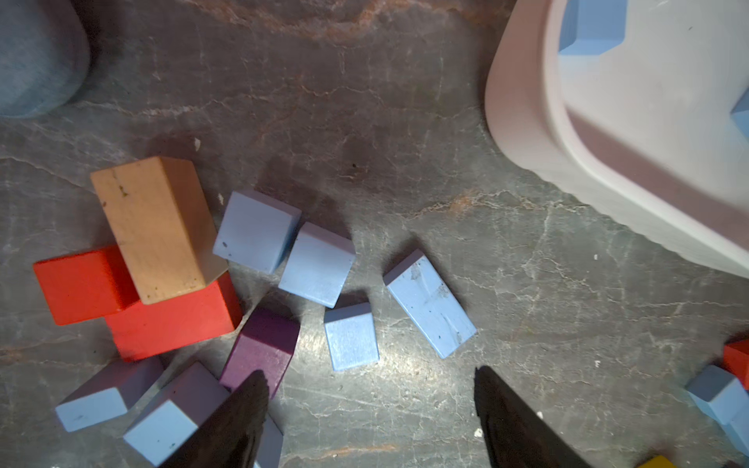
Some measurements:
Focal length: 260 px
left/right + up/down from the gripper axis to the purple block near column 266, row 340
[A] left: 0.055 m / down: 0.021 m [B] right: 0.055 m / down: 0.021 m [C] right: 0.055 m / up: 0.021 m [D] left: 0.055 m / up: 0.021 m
A

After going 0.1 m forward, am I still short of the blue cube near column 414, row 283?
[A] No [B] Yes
A

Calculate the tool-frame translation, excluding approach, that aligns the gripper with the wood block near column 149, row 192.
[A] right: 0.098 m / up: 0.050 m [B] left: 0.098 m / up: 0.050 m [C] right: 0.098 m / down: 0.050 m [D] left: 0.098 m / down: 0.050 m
B

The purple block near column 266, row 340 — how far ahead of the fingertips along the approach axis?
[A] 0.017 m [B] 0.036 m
B

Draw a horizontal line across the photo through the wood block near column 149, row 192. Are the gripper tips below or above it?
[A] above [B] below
B

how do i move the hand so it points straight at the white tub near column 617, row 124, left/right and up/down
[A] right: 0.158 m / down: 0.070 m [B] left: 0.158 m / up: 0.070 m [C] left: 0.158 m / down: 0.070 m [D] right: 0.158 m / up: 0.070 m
D

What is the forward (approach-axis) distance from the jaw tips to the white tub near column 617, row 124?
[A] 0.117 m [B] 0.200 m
A

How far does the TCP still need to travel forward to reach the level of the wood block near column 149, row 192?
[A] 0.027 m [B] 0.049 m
B

